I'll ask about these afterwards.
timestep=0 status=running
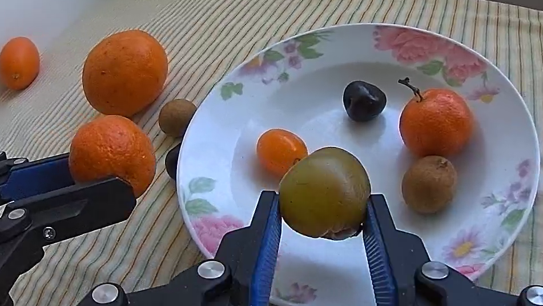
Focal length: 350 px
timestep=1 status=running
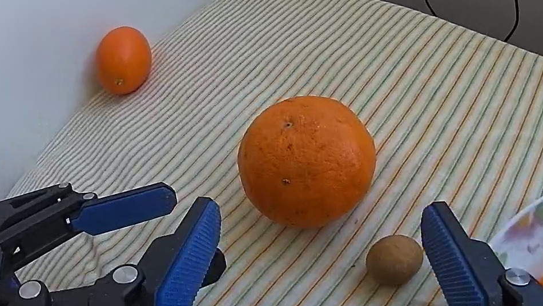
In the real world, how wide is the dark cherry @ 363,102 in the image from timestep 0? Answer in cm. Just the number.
2.5

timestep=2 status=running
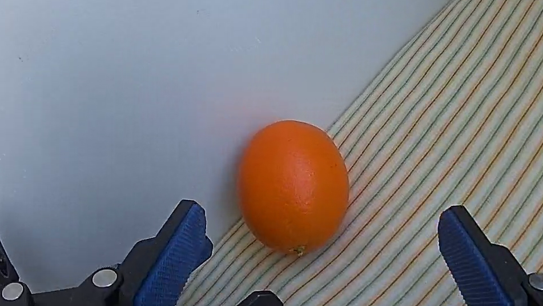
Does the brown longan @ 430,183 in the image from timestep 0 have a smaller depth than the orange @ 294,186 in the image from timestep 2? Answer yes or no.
Yes.

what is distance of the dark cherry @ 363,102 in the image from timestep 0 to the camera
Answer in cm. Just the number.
19.1

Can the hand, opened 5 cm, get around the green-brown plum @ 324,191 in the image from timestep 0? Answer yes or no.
Yes.

